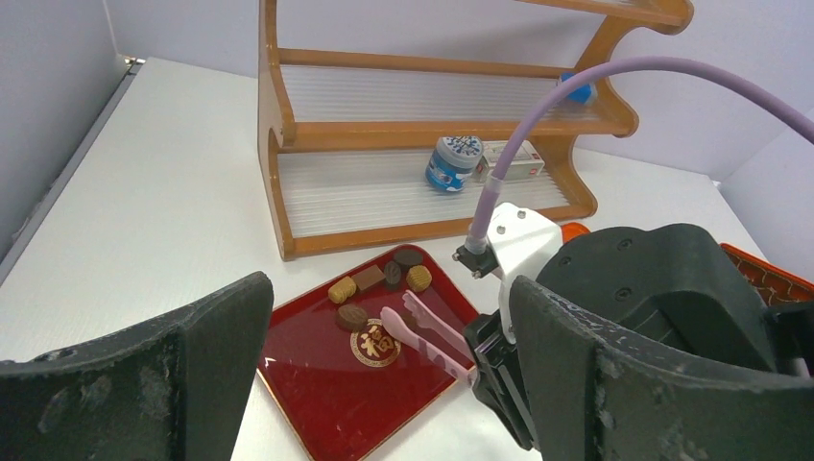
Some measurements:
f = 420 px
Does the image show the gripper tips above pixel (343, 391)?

yes

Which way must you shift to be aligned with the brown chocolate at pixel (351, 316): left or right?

left

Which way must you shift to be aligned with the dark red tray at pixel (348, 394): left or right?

left

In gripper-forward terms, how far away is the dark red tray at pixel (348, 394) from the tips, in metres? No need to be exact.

0.05

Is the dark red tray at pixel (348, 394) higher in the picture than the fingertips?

no

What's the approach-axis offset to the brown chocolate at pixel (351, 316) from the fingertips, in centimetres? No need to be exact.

13

